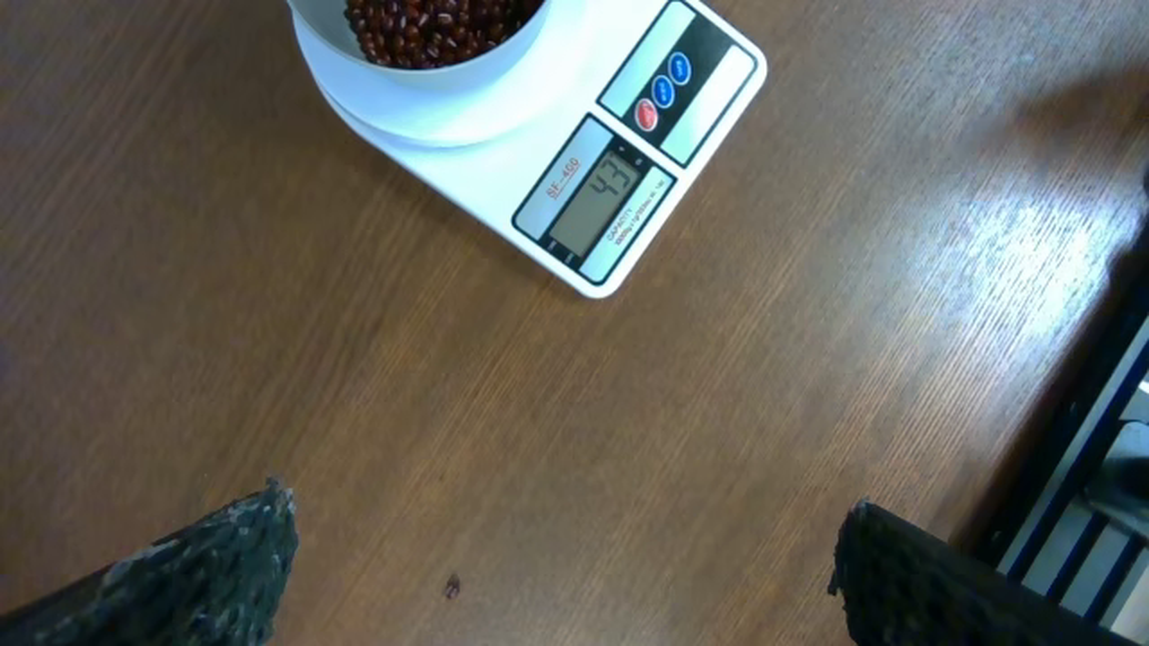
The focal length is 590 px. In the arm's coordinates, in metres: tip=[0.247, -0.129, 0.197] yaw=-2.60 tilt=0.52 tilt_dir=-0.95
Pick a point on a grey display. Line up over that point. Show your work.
Grey display: pixel (596, 185)
Going straight down, the gripper lands at: (591, 412)
Gap right in the picture ~ 0.002 m
Gap up in the picture ~ 0.113 m
Picture right, in the arm's axes = (cos(yaw), sin(yaw)) = (cos(-2.60), sin(-2.60)) = (-0.857, -0.516)
Picture up, in the arm's axes = (-sin(yaw), cos(yaw)) = (0.516, -0.857)
Move = gap right * picture right + gap up * picture up = 0.002 * (-0.857, -0.516) + 0.113 * (0.516, -0.857) = (0.057, -0.098) m
Goal = tip + move = (0.247, -0.129) + (0.057, -0.098) = (0.304, -0.227) m
Distance to move = sqrt(0.057**2 + (-0.098)**2) = 0.113 m
Lined up already (within 0.02 m)? 0.113 >= 0.02, so no
